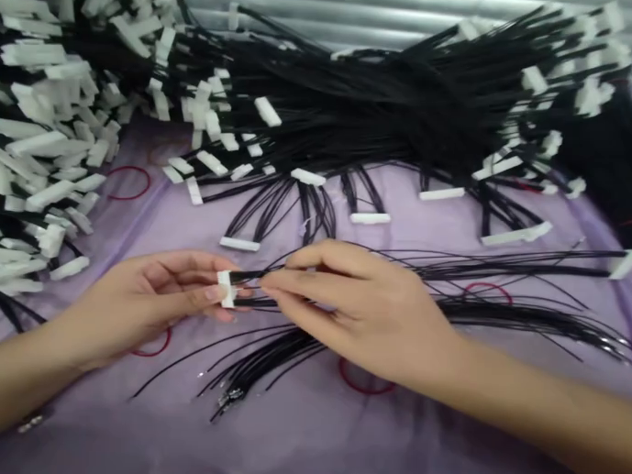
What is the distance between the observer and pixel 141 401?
0.516 ft

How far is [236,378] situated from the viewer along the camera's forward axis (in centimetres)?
18.0

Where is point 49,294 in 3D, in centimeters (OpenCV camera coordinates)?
(-20.0, 5.7, 17.6)

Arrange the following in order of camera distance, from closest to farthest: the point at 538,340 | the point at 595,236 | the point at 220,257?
the point at 220,257 < the point at 538,340 < the point at 595,236

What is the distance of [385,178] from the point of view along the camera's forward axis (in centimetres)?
29.8

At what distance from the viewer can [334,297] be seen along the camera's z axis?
5.82 inches

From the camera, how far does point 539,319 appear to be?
0.861 ft

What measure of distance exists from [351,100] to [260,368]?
11.87 inches

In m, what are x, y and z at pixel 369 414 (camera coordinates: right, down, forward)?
(0.035, 0.158, 0.194)

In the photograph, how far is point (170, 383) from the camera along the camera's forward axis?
168 millimetres

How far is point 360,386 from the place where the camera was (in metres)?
0.201

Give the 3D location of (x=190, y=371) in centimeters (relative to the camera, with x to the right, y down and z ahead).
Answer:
(-8.4, 12.3, 17.5)

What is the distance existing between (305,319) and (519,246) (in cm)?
22.4

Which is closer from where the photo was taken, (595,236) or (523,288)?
(523,288)

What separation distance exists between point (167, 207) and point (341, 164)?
16.5cm

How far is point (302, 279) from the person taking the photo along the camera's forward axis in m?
0.158

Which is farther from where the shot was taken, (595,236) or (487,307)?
(595,236)

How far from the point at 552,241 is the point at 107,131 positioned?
40.0 centimetres

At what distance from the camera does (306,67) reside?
0.967 feet

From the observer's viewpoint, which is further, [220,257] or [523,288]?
[523,288]

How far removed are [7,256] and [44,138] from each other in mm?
99

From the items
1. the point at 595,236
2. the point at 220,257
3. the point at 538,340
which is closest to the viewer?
the point at 220,257

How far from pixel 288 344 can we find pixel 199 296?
0.084 metres
